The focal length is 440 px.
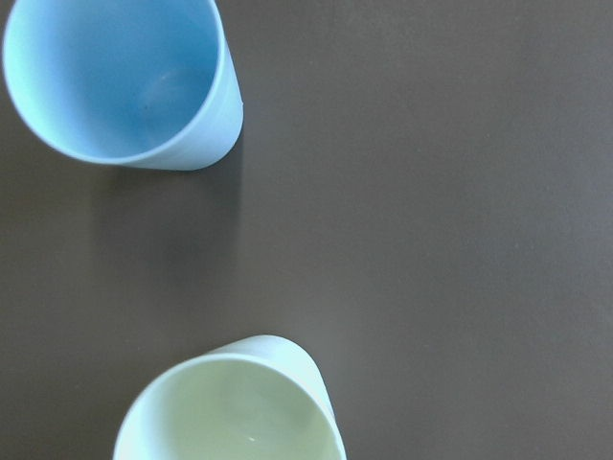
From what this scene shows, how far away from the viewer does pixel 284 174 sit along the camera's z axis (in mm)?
226

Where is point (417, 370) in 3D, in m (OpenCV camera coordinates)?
(0.054, 0.070, 0.219)

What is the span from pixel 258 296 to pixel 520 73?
0.172m

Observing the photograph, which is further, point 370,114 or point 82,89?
point 370,114

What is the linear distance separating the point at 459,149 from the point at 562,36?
76 mm

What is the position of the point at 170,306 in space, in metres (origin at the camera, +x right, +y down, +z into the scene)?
(-0.070, 0.040, 0.227)

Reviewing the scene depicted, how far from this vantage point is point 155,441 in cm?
16.2

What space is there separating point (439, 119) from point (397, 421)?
0.497 feet

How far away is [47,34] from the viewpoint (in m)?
0.164

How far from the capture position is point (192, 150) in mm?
170

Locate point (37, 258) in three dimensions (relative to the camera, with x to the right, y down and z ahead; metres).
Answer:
(-0.142, 0.016, 0.233)

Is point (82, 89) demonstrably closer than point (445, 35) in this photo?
Yes

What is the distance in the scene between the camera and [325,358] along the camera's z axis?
222 millimetres

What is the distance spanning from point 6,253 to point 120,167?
77 millimetres

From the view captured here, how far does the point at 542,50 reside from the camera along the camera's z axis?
21.9 cm

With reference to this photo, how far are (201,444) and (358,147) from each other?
0.157 meters

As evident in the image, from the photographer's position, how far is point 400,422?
0.218m

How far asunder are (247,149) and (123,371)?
13.1cm

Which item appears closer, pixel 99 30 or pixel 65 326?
pixel 99 30

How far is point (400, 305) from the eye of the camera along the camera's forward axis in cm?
22.0

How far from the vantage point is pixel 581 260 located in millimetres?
215
